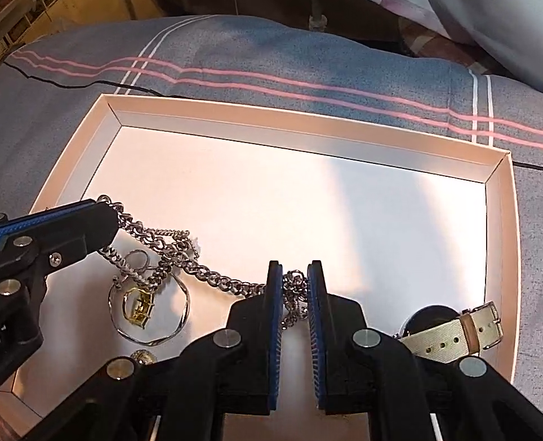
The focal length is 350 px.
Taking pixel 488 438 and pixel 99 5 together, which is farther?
pixel 99 5

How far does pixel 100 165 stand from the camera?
10.01 inches

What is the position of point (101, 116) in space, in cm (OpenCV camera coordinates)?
(-13.7, -7.8, 24.3)

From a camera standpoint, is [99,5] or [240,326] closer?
[240,326]

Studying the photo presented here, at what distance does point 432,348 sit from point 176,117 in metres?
0.220

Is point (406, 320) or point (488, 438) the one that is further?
point (406, 320)

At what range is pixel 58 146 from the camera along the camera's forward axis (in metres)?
0.276

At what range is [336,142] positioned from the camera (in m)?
0.217

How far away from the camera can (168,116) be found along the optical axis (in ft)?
0.792

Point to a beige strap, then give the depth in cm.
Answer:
(457, 333), 11.8 cm

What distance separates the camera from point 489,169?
19.1cm

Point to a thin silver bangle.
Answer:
(180,313)

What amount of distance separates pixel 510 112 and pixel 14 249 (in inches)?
12.18

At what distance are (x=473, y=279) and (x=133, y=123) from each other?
0.896ft

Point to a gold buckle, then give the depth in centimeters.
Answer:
(137,307), 19.8 centimeters

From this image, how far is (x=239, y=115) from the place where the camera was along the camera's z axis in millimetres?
220

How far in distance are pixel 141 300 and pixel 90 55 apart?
318mm

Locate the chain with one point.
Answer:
(209, 281)

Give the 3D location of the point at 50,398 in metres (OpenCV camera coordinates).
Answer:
(-0.150, 0.125, 0.178)

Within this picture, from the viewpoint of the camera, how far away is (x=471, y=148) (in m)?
0.182

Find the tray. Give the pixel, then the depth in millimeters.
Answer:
[310,124], 209 millimeters

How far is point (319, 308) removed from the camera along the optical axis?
0.325 ft
